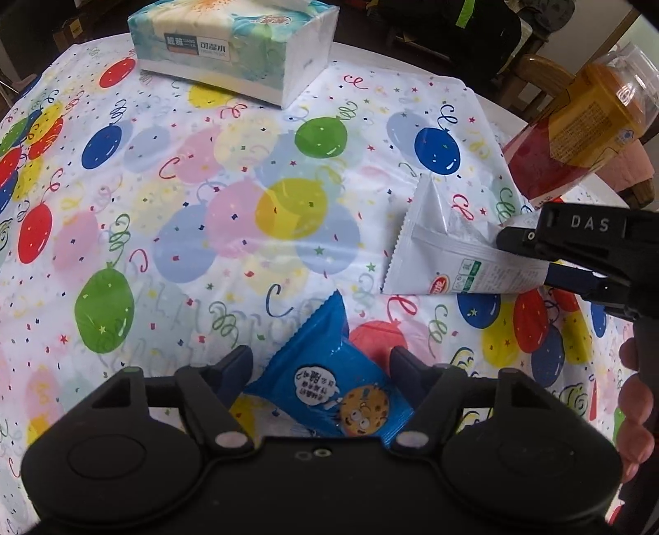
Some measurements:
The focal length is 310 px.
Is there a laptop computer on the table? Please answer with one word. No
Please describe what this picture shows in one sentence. A black gripper is positioned around a small blue snack packet on a table covered with a balloon-patterned cloth, with a white packet, a bottle of red liquid and a tissue box nearby.
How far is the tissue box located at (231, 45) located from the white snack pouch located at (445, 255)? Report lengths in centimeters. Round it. 20 centimeters
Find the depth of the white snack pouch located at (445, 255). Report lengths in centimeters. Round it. 17 centimeters
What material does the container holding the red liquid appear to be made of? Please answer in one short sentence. It appears to be made of clear plastic.
